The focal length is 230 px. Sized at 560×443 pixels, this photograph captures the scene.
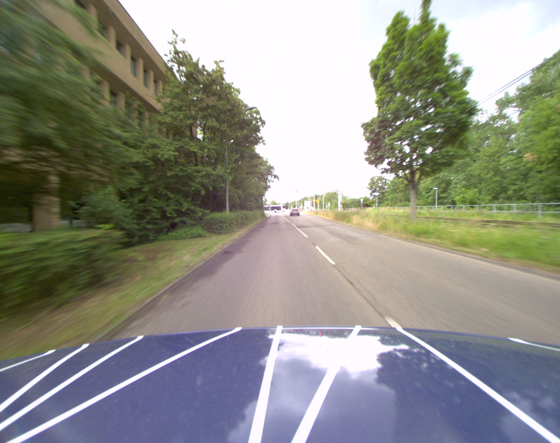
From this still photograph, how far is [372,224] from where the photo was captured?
612 inches

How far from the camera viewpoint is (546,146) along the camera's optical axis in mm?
17291

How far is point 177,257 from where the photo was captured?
7.78m

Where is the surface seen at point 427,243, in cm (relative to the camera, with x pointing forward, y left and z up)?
(885, -558, -81)

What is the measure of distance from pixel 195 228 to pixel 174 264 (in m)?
7.65

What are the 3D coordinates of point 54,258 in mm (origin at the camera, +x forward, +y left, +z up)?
(3371, 3240, -525)

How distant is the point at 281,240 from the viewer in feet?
40.5

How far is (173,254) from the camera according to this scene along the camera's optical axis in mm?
8464

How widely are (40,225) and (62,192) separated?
17.3 ft

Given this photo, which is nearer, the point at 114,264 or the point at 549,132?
the point at 114,264

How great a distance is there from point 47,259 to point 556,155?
1090 inches

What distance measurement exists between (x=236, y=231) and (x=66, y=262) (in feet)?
42.0

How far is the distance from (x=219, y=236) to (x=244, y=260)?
610cm

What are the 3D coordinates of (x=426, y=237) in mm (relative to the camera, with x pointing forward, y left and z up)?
(9368, -5892, -645)

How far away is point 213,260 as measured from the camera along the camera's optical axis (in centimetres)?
760

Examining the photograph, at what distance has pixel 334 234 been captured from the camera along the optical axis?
14.1 meters

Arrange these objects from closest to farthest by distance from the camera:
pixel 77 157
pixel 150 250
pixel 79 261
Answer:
pixel 79 261 → pixel 77 157 → pixel 150 250

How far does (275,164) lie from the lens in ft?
136

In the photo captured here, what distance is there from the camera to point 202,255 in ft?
27.1

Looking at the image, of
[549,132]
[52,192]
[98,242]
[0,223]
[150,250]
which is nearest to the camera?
[98,242]

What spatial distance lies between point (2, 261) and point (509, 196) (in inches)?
1591

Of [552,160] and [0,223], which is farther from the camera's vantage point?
[552,160]

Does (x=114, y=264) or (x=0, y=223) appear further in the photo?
(x=0, y=223)
